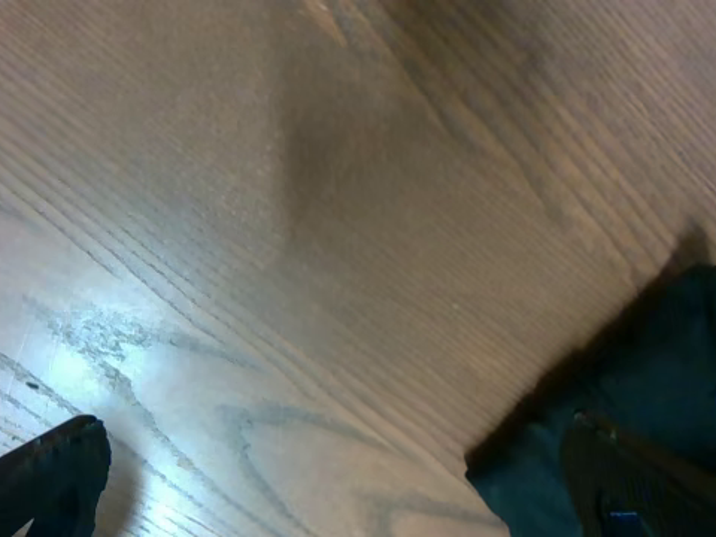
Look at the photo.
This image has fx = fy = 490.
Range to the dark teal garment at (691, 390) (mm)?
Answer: about 327 mm
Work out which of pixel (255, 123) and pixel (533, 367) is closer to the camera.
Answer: pixel (255, 123)
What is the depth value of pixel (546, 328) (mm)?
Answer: about 330 mm
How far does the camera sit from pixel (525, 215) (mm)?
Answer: about 317 mm
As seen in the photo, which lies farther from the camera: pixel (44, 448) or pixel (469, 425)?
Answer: pixel (469, 425)
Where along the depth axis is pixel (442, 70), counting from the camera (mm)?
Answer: about 294 mm
